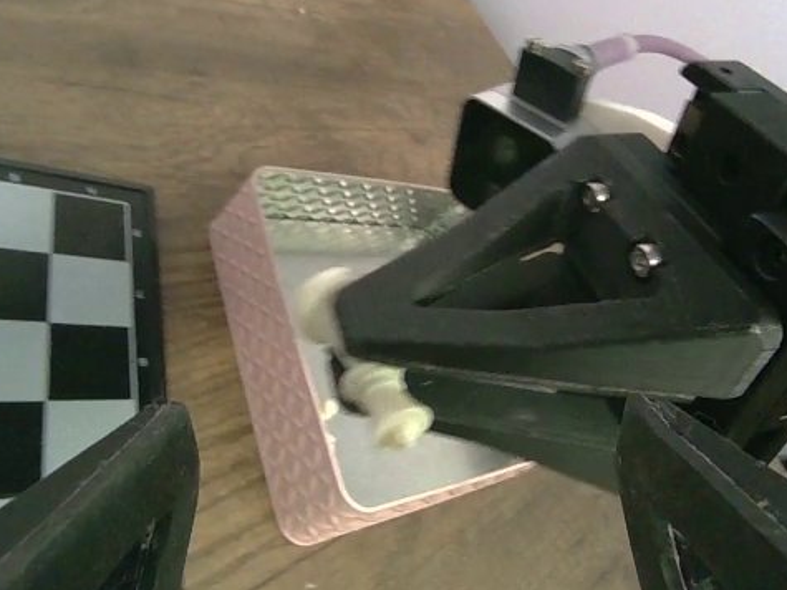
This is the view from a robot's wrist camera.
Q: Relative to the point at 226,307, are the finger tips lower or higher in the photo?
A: Lower
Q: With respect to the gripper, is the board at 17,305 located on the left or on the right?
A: Left
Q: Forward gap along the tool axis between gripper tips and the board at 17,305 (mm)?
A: 137 mm
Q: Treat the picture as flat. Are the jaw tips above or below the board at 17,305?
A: Below
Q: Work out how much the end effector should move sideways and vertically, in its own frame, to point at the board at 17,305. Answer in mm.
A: Left by 150 mm and down by 68 mm
